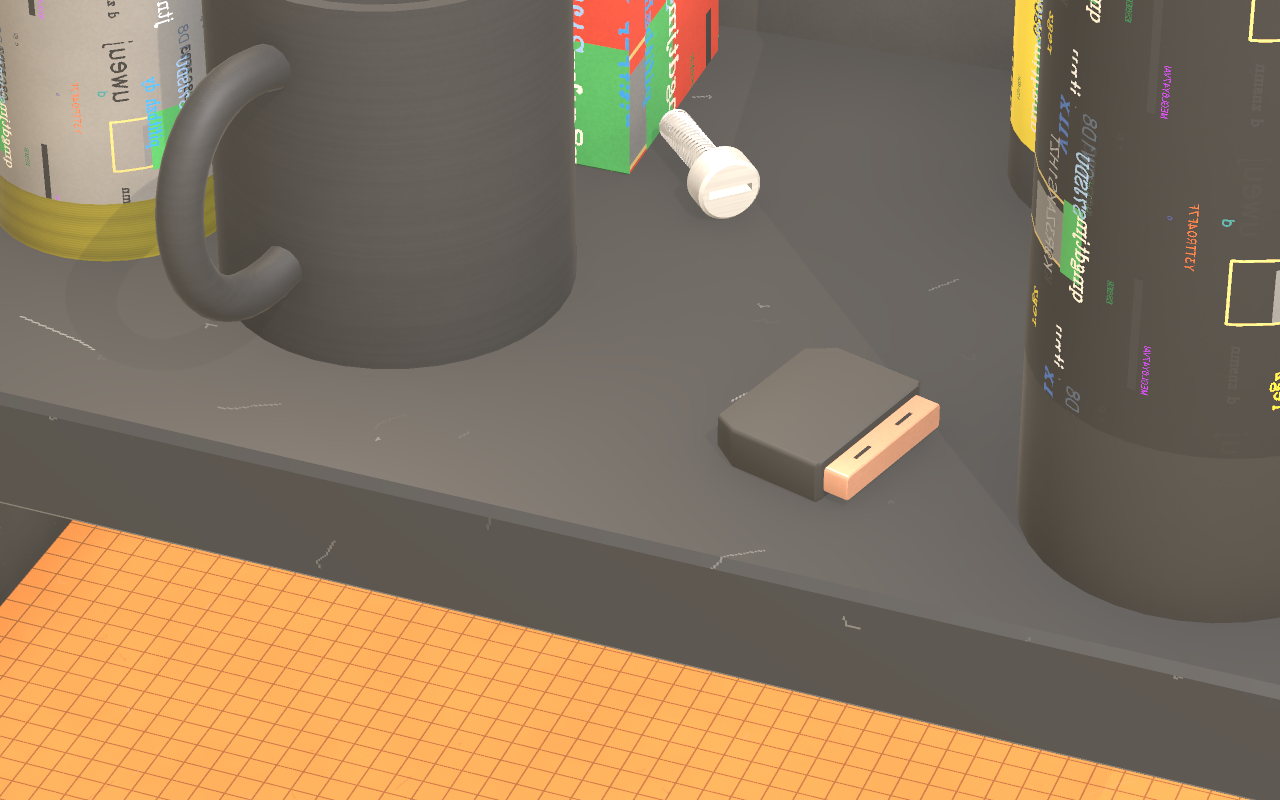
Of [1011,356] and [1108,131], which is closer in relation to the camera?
[1108,131]

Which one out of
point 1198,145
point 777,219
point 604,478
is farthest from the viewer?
point 777,219

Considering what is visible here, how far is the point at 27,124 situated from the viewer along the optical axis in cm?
99.7

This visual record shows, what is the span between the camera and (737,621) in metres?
0.926

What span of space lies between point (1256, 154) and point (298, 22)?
8.19 inches

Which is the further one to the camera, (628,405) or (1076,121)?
(628,405)

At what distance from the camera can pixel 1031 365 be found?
90.4cm

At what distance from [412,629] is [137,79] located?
1.125 meters

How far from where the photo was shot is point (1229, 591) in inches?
35.34

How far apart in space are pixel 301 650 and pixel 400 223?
1.145m

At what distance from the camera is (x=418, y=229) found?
0.957m

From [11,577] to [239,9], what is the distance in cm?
120.8

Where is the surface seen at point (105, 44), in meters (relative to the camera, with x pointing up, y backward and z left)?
(0.077, -0.981, 0.115)

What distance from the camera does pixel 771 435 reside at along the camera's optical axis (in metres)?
0.939

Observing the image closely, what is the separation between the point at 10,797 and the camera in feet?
6.560

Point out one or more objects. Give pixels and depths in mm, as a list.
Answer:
- plug (825,424): 942 mm
- bolt (711,168): 1017 mm

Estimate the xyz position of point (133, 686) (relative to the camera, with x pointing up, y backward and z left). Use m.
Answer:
(-0.130, -2.064, 0.230)

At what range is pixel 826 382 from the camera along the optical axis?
95.4cm
